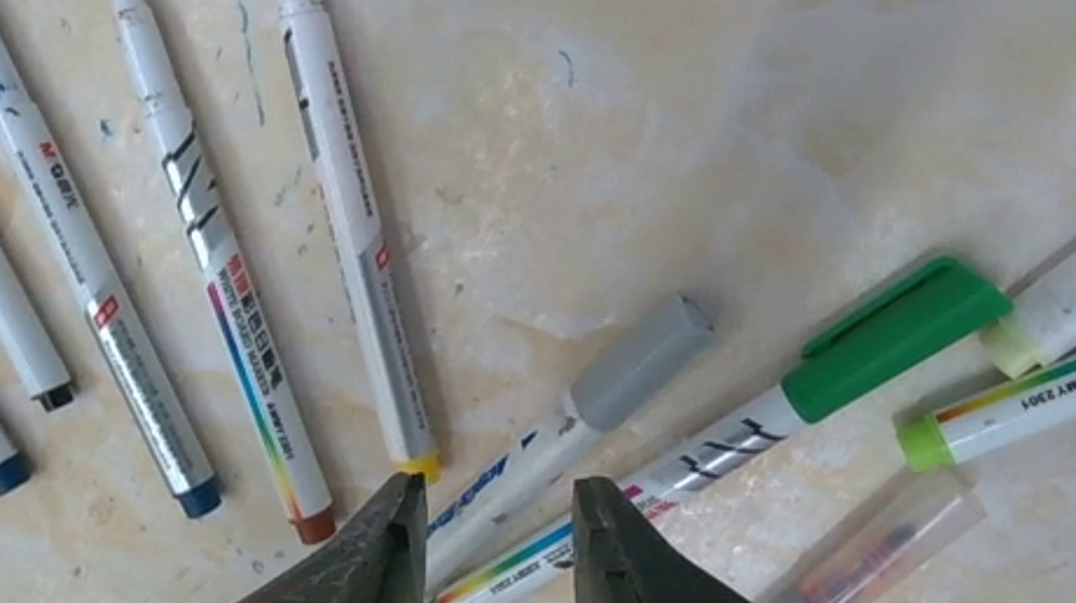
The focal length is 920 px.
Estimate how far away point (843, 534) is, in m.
0.191
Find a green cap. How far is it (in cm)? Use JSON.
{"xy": [943, 300], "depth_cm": 16.4}
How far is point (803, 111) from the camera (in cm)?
16.8
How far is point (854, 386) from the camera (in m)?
0.171
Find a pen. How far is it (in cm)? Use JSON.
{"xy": [24, 132], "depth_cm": 19.5}
